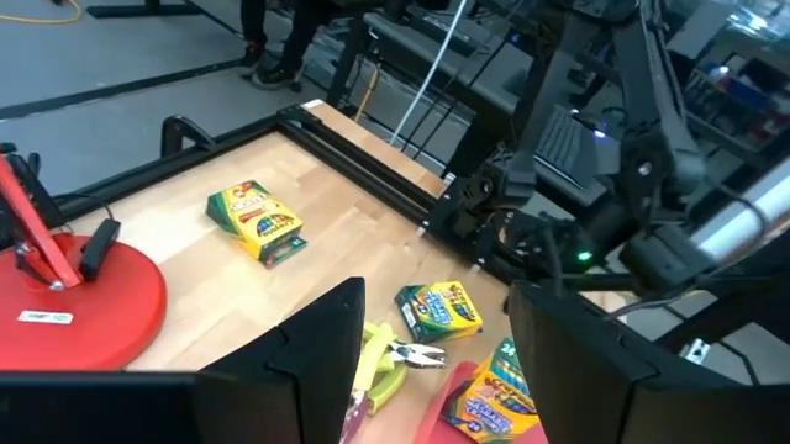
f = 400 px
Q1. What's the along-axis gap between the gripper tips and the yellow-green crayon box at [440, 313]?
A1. Around 351mm to go.

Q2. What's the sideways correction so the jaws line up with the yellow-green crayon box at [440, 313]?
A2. Should be 42mm to the right.

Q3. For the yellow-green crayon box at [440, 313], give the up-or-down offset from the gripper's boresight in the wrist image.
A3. Just 228mm down.

